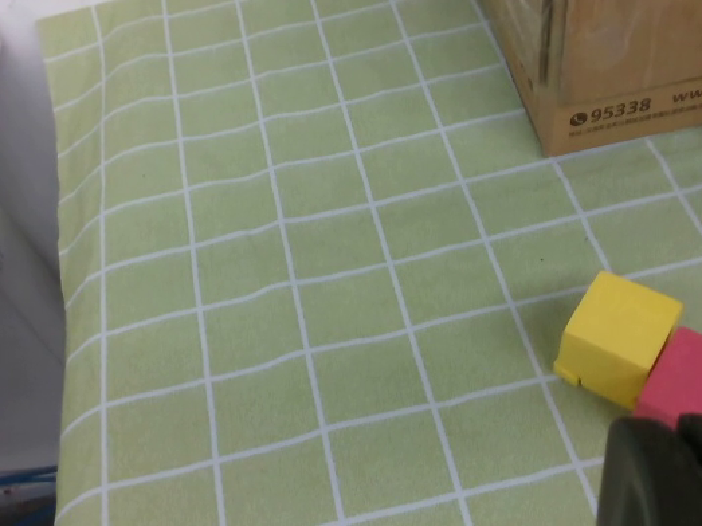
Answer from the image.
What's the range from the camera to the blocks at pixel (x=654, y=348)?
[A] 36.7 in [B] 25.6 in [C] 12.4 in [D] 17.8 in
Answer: C
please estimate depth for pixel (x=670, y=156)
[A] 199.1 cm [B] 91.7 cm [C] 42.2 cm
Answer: C
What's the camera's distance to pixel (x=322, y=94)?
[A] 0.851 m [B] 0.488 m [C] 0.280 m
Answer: B
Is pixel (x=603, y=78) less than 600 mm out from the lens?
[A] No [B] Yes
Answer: B
